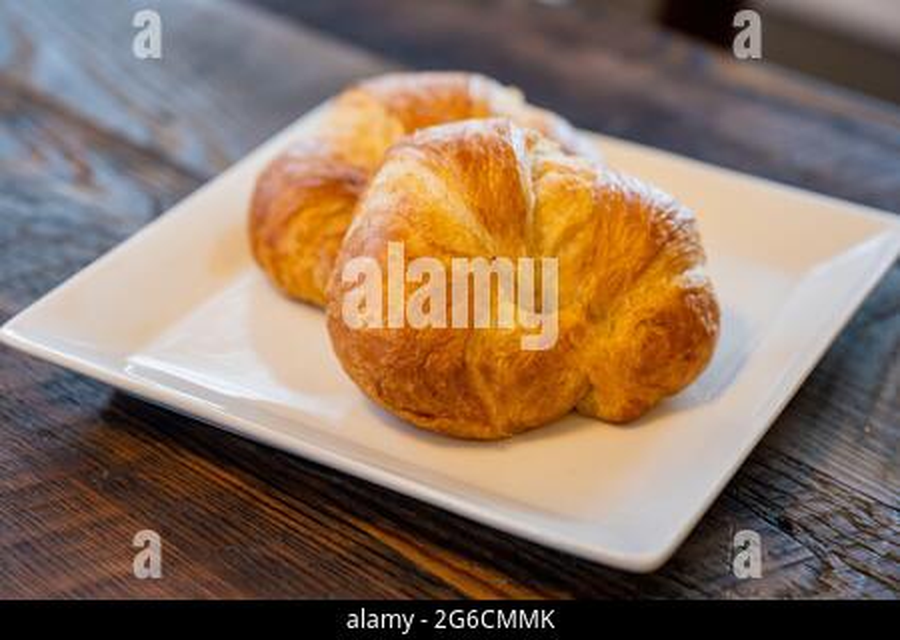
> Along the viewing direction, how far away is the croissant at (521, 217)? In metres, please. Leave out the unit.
0.556
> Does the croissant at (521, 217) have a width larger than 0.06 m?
yes
